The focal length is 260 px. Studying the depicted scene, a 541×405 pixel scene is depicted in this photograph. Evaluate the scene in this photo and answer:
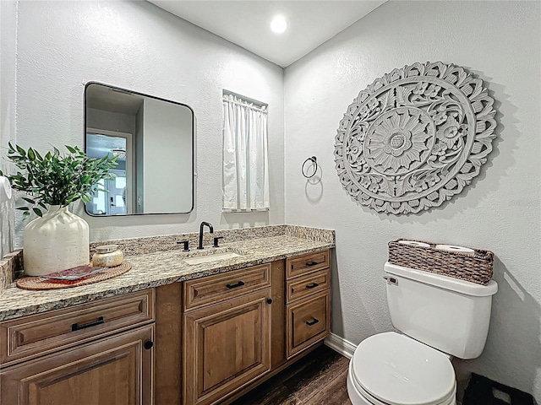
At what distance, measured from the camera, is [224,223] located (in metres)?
2.14

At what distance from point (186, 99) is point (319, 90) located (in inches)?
43.4

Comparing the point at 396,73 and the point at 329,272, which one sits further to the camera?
the point at 329,272

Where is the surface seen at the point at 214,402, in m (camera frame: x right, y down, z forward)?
(-0.31, 1.10, 1.41)

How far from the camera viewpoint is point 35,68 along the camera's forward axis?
1.39m

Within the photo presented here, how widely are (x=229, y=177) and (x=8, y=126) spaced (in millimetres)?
1305

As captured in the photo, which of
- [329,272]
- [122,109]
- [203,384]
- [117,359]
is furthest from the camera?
[329,272]

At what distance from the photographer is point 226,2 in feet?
5.76

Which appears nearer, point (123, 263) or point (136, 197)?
point (123, 263)

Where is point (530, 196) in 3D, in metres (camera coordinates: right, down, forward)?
(1.25, -0.03, 1.24)

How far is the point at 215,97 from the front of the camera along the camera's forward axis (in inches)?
81.7

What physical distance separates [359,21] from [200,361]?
250 cm

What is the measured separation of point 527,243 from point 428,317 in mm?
594

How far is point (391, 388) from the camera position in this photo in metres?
1.05

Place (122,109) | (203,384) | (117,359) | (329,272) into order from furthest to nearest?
(329,272) → (122,109) → (203,384) → (117,359)

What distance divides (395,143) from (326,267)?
1.04 m

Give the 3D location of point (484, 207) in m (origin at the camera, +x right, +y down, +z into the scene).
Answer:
(1.15, 0.02, 1.38)

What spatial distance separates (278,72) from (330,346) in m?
2.52

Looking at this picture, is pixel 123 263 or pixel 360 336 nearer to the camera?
pixel 123 263

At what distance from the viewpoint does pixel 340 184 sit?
2.04 m

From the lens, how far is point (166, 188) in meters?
1.85

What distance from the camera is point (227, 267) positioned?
4.66 feet

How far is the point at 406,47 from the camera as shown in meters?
1.68
